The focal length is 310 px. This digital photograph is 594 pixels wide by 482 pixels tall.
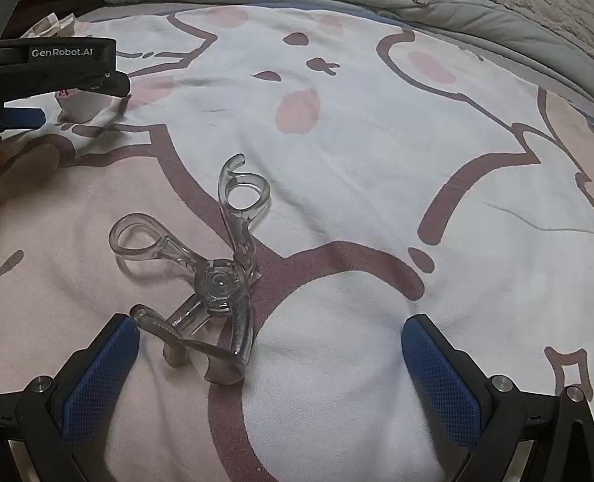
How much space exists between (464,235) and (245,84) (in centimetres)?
16.8

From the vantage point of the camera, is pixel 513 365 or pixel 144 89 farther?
pixel 144 89

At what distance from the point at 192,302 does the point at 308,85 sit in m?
0.168

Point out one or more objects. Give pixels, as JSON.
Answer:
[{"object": "clear curler", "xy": [209, 280]}]

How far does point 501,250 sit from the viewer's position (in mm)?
119

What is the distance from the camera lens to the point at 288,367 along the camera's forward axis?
0.284ft

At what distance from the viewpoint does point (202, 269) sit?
0.105 meters

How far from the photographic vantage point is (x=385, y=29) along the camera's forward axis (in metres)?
0.246

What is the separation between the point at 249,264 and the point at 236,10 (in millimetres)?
314

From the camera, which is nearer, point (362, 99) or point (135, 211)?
point (135, 211)

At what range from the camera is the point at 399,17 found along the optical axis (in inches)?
17.78

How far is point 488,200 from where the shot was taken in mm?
139

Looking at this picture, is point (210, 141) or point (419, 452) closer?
point (419, 452)

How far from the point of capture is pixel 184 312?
9.4 cm

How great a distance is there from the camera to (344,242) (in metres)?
0.117

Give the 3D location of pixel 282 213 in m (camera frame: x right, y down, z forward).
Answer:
(-0.006, -0.011, 0.125)

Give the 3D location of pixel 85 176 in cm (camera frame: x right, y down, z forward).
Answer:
(-11.3, -3.4, 13.6)

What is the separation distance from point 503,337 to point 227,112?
0.182 m
